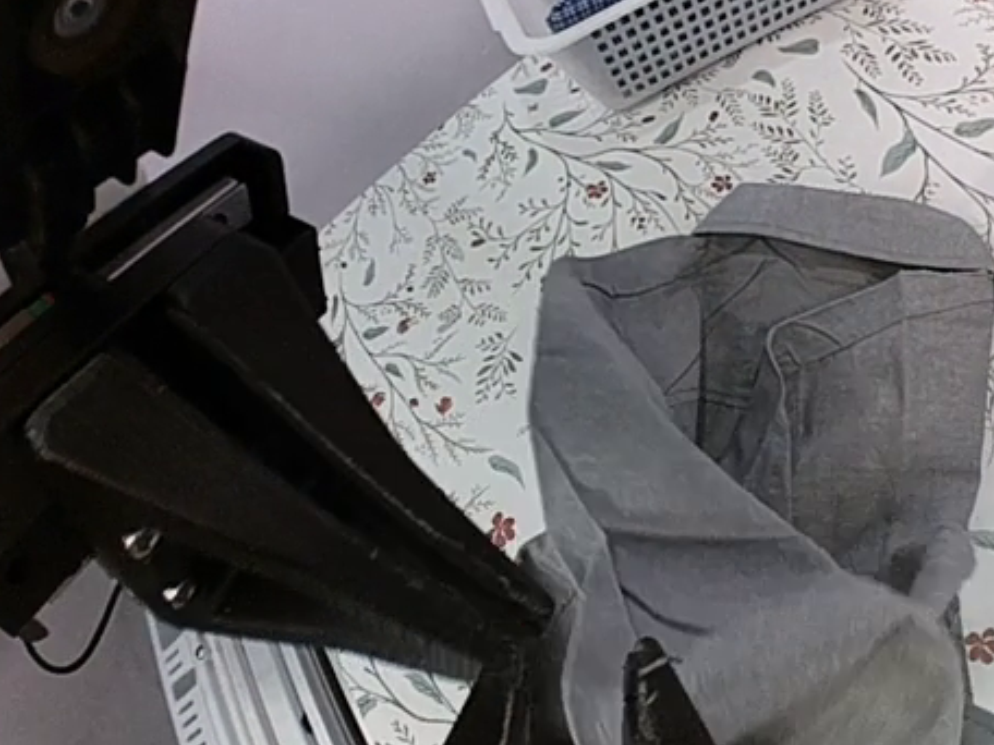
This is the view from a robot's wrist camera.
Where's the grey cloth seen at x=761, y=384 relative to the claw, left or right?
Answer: Right
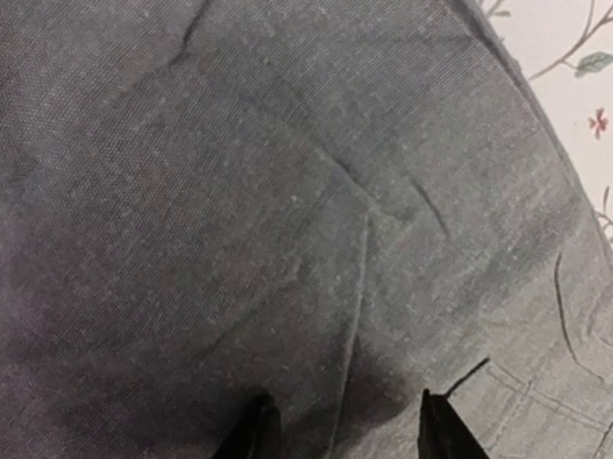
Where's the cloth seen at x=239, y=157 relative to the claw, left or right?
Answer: Left
